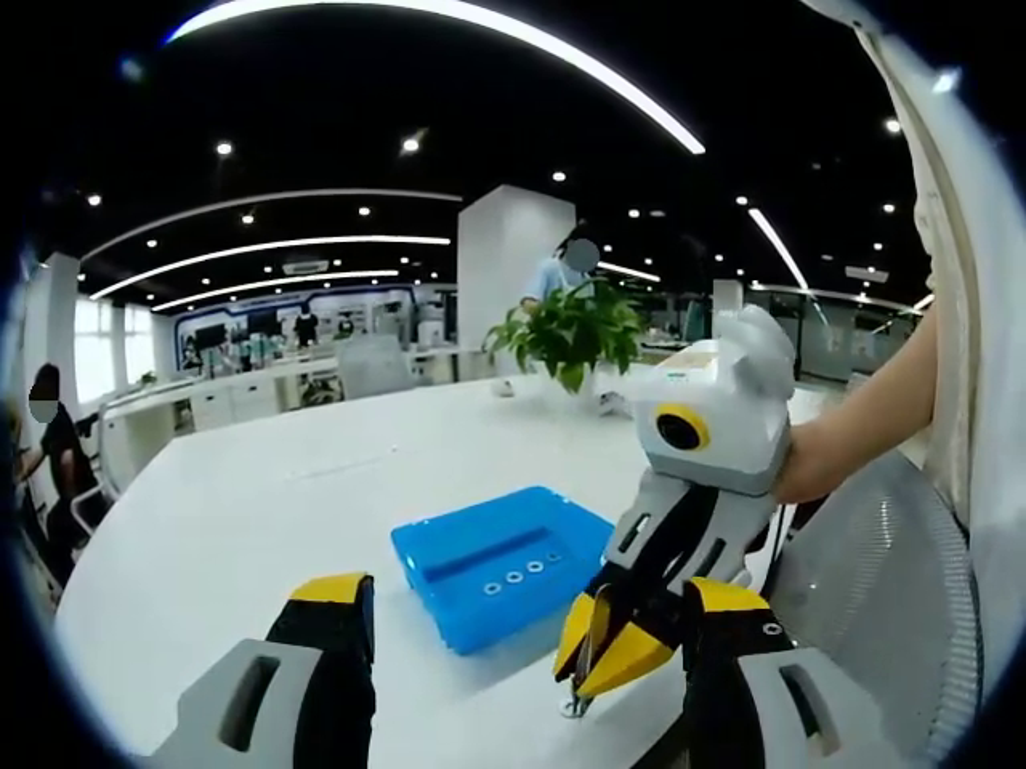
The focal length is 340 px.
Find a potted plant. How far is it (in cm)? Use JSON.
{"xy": [579, 329], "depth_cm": 74.0}
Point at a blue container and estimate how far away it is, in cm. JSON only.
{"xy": [492, 564], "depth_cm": 30.0}
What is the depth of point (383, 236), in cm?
406.6
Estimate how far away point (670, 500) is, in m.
0.169
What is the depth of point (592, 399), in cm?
87.5
